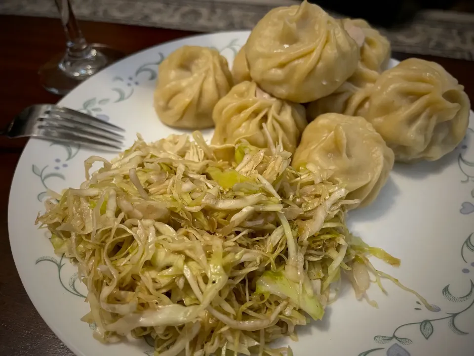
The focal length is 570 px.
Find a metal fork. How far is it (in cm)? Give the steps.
Pixel: (64, 126)
Endpoints: (13, 119), (124, 137)
Size in pixels = √((124 − 13)² + (137 − 119)²) = 112 px
Actual size ≈ 6.8 cm
Distance from the camera = focal length × actual size ÷ size in pixels = 570 × 6.8 ÷ 112 = 34.6 cm
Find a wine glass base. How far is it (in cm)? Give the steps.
Pixel: (68, 81)
Endpoints: (41, 84), (120, 51)
Size in pixels = √((120 − 41)² + (84 − 51)²) = 86 px
Actual size ≈ 6.5 cm
Distance from the camera = focal length × actual size ÷ size in pixels = 570 × 6.5 ÷ 86 = 43.1 cm
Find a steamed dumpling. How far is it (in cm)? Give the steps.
Pixel: (418, 111)
Endpoints: (385, 72), (452, 149)
Size in pixels = √((452 − 385)² + (149 − 72)²) = 102 px
Actual size ≈ 5.9 cm
Distance from the camera = focal length × actual size ÷ size in pixels = 570 × 5.9 ÷ 102 = 33.0 cm
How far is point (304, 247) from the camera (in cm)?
27.6
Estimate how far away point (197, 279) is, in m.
0.26
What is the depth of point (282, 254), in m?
0.27
